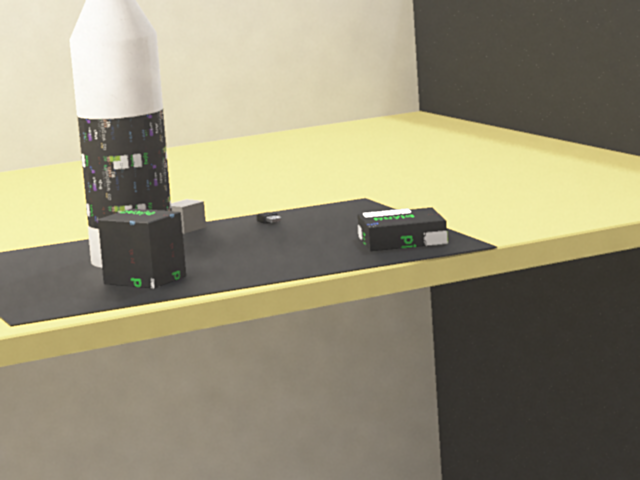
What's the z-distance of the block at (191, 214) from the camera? 223 centimetres
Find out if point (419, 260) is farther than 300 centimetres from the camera no
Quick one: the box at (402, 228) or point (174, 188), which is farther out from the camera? point (174, 188)
